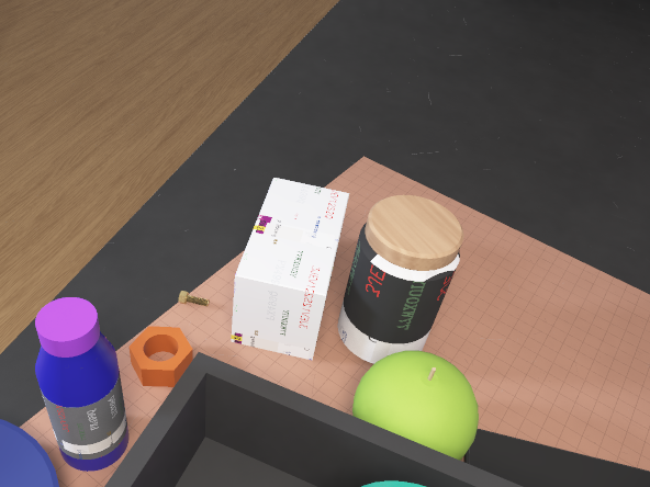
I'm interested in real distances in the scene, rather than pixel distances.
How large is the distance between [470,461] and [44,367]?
0.28m

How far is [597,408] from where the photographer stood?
465 mm

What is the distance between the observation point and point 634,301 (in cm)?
56.5

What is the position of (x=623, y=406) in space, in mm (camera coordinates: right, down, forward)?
(230, 126, 471)

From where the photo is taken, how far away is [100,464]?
0.37 m

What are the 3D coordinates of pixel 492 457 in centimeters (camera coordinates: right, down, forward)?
(11.4, 14.6, 41.0)

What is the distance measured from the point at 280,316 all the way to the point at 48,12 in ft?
8.16

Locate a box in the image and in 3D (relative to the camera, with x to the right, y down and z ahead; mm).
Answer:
(288, 269), at (-26, 18, 423)

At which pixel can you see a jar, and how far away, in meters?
(399,276), 0.398 meters

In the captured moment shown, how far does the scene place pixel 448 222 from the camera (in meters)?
0.42

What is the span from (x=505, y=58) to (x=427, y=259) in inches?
25.58

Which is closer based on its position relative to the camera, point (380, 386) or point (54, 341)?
point (54, 341)

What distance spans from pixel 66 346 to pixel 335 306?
0.25 m

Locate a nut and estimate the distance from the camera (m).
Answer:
(156, 344), 0.437 m

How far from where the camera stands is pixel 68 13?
246.3cm

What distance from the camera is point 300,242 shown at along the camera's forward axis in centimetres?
44.6

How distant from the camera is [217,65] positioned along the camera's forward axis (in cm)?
231.2

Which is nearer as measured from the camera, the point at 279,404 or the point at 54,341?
the point at 54,341

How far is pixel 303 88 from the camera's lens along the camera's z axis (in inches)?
30.65

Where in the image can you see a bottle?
(80, 385)
